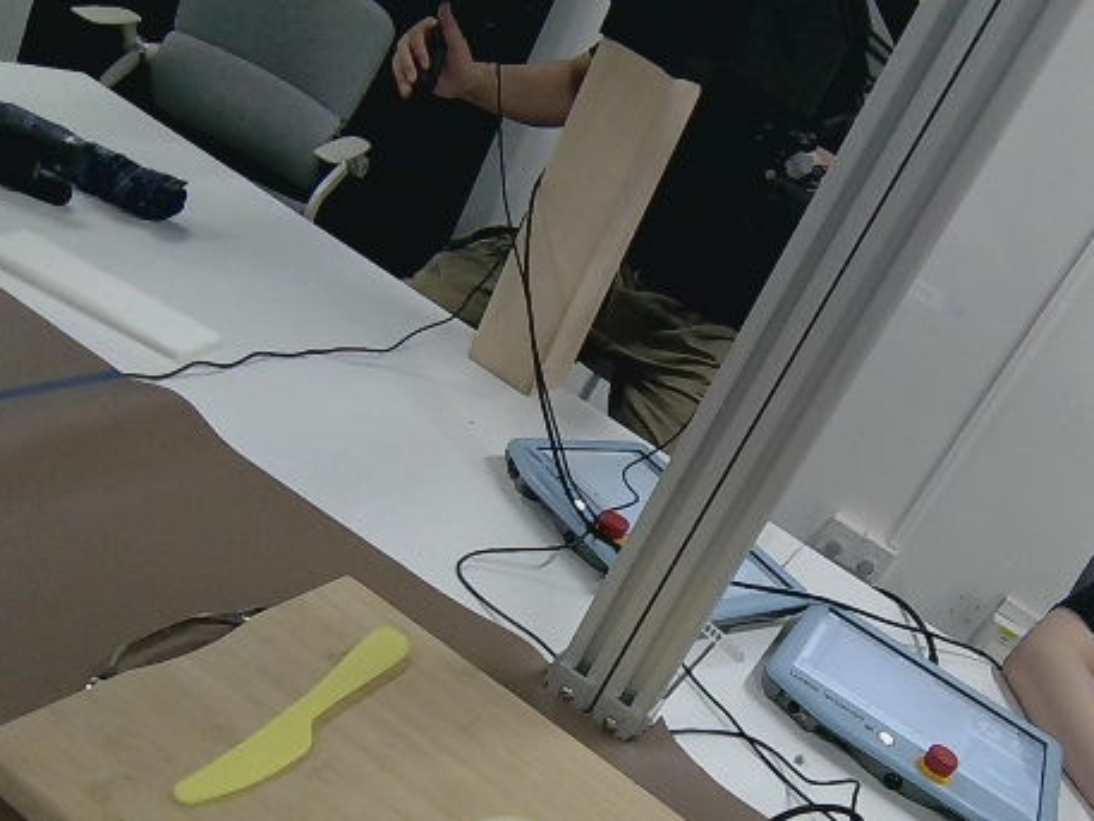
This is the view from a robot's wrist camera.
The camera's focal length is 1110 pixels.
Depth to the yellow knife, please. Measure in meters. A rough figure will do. 0.52 m.
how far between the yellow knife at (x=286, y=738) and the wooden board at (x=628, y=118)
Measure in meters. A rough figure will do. 0.89 m.
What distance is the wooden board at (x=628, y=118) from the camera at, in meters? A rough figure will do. 1.19 m.
